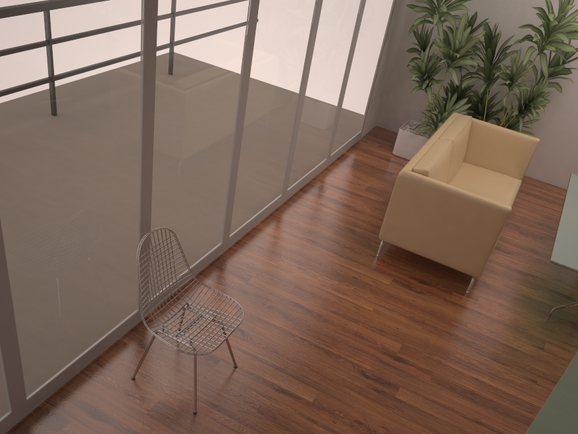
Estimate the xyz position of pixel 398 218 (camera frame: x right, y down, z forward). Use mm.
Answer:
(878, 14, 4712)

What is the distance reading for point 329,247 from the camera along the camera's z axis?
195 inches

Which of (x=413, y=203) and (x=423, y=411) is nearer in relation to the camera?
(x=423, y=411)

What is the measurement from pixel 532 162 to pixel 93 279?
5477 mm

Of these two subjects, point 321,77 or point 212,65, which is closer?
point 212,65

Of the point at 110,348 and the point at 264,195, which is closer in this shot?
the point at 110,348

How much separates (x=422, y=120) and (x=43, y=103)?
5024mm

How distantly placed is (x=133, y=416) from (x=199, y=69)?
1988 mm

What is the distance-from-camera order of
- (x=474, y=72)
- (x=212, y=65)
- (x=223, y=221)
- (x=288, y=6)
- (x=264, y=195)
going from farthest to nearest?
1. (x=474, y=72)
2. (x=264, y=195)
3. (x=223, y=221)
4. (x=288, y=6)
5. (x=212, y=65)

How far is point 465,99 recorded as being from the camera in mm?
6319

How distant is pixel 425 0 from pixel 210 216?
3.61 meters

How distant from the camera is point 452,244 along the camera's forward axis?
4.59 meters

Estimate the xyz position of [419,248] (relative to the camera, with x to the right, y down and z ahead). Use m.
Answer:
(1.05, 0.26, 4.73)

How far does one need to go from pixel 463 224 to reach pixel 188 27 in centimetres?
252

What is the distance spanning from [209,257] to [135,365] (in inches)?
45.4

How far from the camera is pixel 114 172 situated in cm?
298

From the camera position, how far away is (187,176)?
144 inches

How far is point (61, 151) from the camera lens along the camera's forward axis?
8.48ft

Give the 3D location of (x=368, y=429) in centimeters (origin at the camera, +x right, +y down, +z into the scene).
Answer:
(47, 125, 333)

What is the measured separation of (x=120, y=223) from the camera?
3.18m

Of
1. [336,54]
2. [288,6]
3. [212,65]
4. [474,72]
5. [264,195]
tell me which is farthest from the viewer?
[474,72]

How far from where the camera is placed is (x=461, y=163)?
18.8 ft

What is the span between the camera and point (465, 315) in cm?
444
